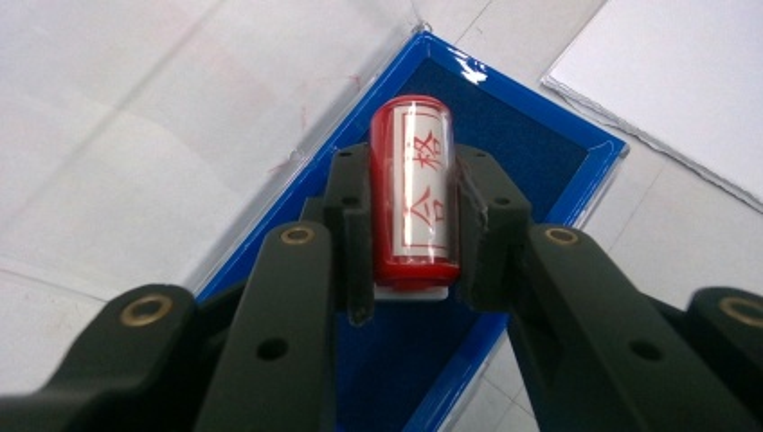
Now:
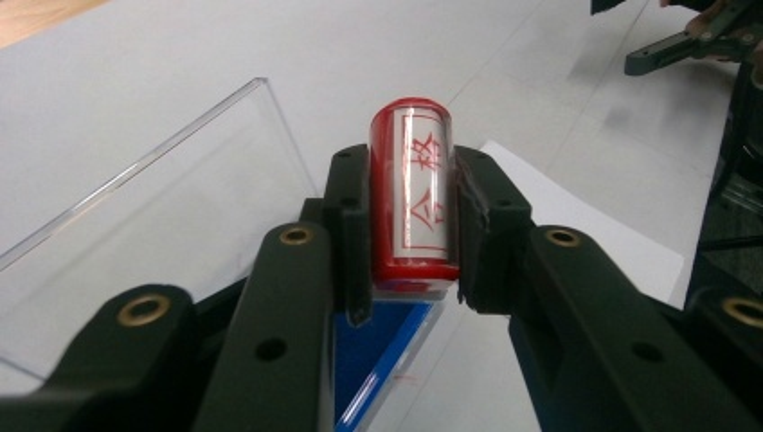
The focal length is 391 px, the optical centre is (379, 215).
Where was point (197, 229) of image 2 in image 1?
[243, 77]
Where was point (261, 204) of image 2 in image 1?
[328, 35]
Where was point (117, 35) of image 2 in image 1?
out of view
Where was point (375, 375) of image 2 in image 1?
hidden
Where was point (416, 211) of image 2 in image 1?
moved
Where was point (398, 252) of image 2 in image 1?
moved
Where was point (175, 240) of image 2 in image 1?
[217, 93]
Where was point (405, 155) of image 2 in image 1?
moved
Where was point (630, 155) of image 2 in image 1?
out of view
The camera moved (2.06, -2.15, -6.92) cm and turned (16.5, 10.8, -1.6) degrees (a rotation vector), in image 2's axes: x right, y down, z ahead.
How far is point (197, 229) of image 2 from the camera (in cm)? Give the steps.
Same point in image 1: (243, 77)
Lens distortion: small
With the camera's turn undone = (243, 77) rotated by (-16.5, -10.8, 1.6) degrees = (167, 184)
Parallax in y = 184 - 229 = -45 px
Pixels from centre = 184 - 215 = -31 px
Depth = (focal length * move down - pixels from centre * move ahead) / parallax = (391 * (-2.15) - (-31) * (-6.92)) / (-45) = (-840.65 - 214.52) / (-45) = -1055.17 / (-45) = 23.4 cm
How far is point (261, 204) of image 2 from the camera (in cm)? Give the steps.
Same point in image 1: (328, 35)
Lens distortion: small
With the camera's turn undone = (328, 35) rotated by (-16.5, -10.8, 1.6) degrees = (261, 152)
Parallax in y = 152 - 204 = -52 px
Pixels from centre = 152 - 215 = -63 px
Depth = (focal length * move down - pixels from centre * move ahead) / parallax = (391 * (-2.15) - (-63) * (-6.92)) / (-52) = (-840.65 - 435.96) / (-52) = -1276.61 / (-52) = 24.6 cm
